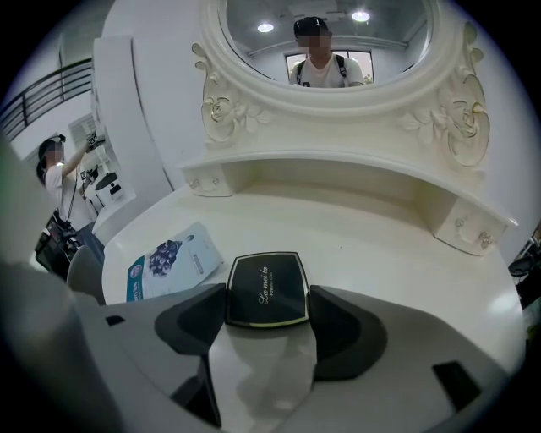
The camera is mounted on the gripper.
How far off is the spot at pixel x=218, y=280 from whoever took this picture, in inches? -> ~4.9 in
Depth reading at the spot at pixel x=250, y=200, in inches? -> ~9.9 in
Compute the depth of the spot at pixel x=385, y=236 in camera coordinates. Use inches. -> ~5.4 in
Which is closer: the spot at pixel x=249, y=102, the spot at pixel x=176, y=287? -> the spot at pixel x=176, y=287
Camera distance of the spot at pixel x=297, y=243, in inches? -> ~6.0 in
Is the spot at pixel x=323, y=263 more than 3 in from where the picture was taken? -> yes
